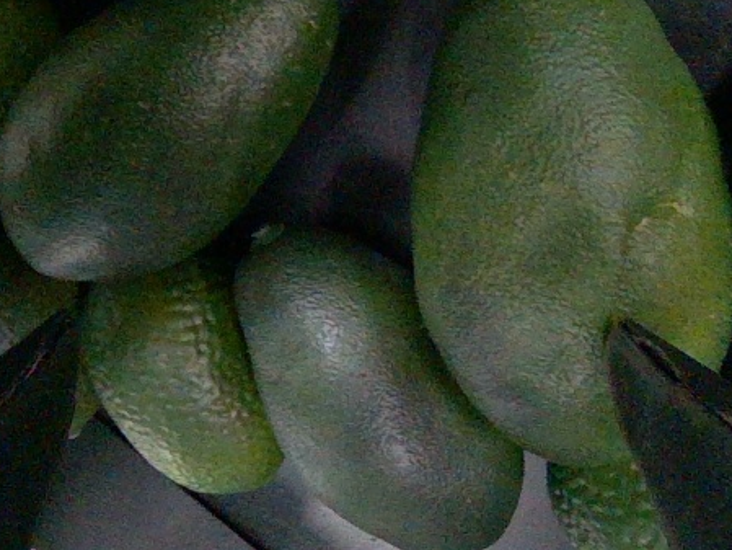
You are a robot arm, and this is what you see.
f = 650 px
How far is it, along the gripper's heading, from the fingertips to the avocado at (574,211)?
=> 0.6 cm
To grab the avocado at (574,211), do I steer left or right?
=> right
